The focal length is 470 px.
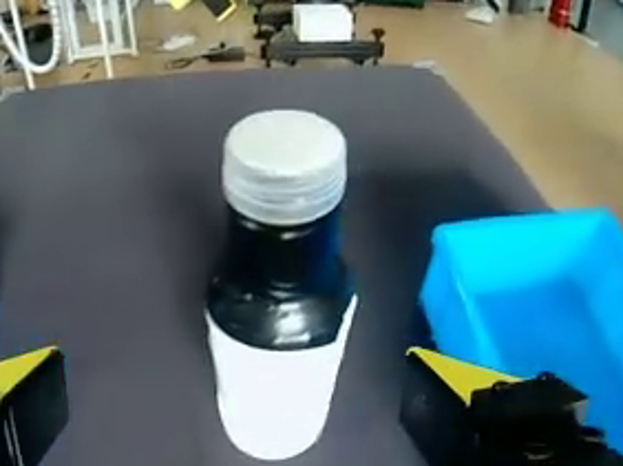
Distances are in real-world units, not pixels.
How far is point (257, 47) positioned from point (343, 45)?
656mm

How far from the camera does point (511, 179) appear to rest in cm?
48.8

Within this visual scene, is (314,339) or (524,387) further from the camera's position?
(314,339)

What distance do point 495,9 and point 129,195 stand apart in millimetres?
4146

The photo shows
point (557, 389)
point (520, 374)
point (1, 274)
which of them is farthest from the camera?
point (1, 274)

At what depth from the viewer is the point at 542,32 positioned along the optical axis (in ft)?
11.119

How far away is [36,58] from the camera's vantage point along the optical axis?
224.0cm

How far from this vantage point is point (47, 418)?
89 millimetres

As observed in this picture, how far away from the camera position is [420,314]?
1.142ft

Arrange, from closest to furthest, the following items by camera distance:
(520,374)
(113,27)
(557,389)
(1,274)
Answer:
(557,389) < (520,374) < (1,274) < (113,27)

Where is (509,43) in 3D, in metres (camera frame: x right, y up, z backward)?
(1.516, 1.370, -3.069)

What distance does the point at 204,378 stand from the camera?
0.968 feet

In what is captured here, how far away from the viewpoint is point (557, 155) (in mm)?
1993

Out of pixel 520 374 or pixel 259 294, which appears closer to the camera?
pixel 259 294

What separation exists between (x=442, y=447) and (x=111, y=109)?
23.15 inches

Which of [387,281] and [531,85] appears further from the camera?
[531,85]

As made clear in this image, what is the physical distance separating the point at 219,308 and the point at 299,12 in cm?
248.7

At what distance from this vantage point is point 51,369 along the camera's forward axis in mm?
94

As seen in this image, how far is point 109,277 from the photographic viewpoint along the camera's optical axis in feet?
1.164

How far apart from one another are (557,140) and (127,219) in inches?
88.95

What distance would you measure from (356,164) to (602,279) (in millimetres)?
276

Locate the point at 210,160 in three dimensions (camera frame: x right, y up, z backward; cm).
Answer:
(-10.6, 7.7, -48.4)

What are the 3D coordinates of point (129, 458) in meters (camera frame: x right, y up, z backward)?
(-0.106, -0.140, -0.246)
